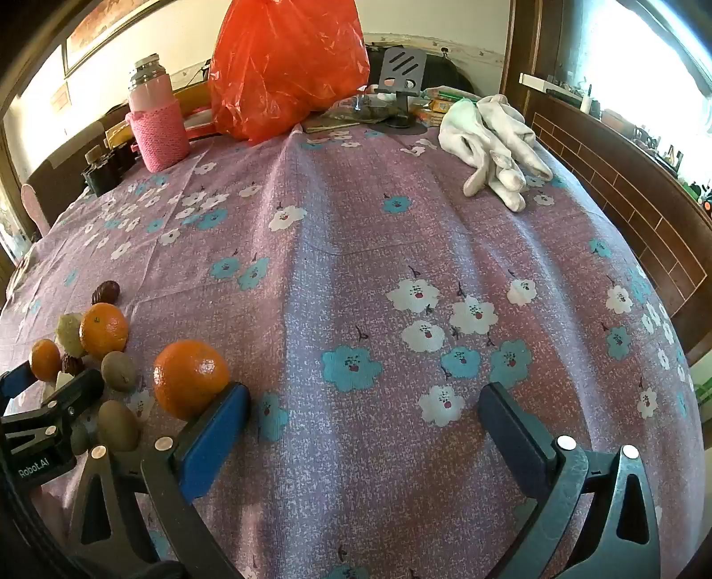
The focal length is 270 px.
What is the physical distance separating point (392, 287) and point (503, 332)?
0.065 meters

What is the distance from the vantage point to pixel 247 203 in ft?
0.663

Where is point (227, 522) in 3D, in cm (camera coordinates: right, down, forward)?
(-5.5, 8.8, 7.5)

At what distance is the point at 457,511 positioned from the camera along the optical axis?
0.264 ft

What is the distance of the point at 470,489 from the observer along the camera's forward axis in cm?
8.6

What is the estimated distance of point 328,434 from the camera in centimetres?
10.2

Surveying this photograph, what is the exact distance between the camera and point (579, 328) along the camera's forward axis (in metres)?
0.126

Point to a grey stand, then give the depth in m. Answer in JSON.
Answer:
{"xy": [400, 75], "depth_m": 0.263}

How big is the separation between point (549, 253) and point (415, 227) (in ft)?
0.335

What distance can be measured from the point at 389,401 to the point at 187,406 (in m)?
0.083

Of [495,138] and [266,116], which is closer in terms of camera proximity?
[495,138]

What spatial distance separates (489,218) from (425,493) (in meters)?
0.185

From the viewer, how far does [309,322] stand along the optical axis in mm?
130

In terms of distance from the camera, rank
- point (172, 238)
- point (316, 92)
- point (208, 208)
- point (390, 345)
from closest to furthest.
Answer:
point (390, 345) < point (172, 238) < point (208, 208) < point (316, 92)

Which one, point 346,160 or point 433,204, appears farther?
point 346,160

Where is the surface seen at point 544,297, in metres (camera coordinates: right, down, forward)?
(0.106, -0.005, 0.136)

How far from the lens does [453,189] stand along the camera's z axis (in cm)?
20.7

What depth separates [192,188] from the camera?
227 millimetres
